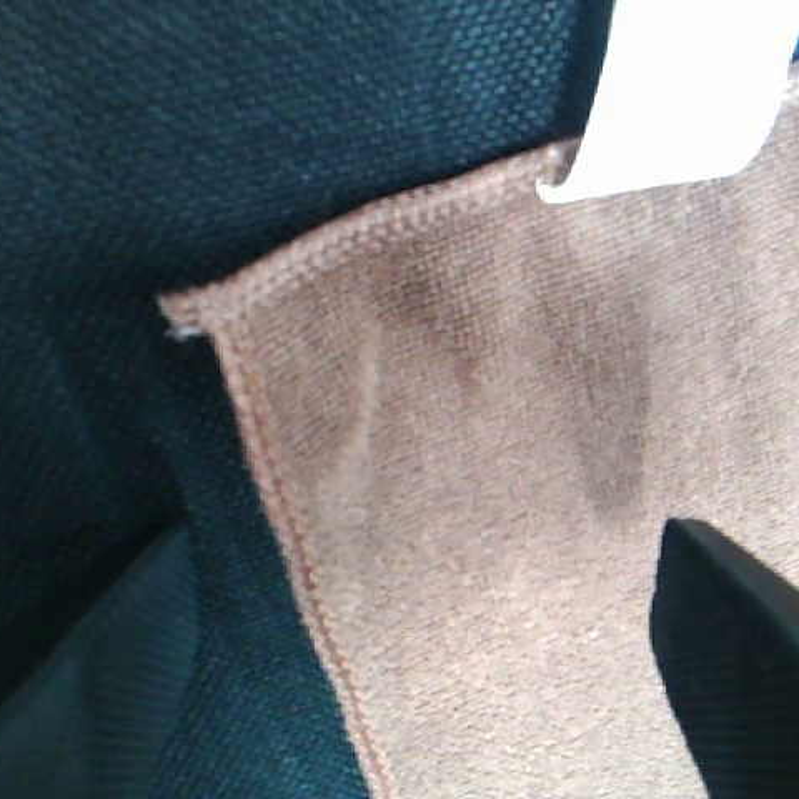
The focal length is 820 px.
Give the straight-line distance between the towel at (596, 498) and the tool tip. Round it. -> 3 cm
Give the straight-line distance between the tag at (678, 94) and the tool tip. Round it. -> 8 cm
